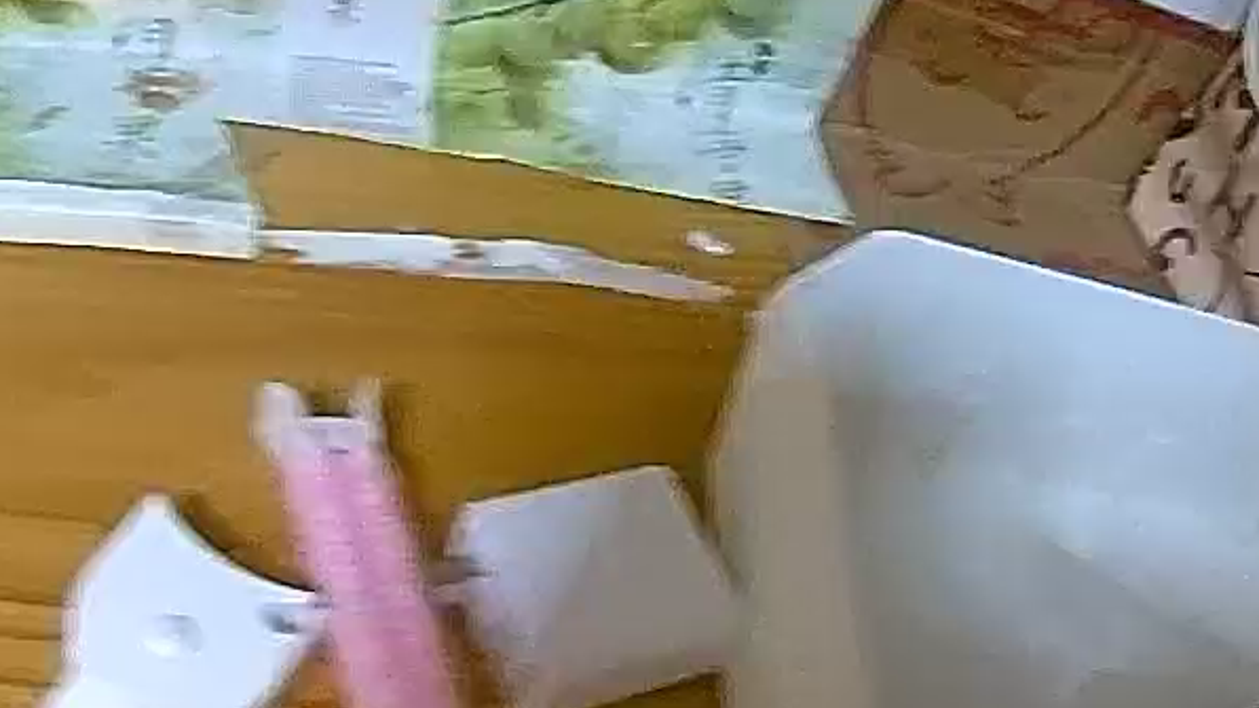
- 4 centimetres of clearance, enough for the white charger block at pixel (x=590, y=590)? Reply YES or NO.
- NO
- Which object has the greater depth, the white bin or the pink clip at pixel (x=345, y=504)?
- the white bin
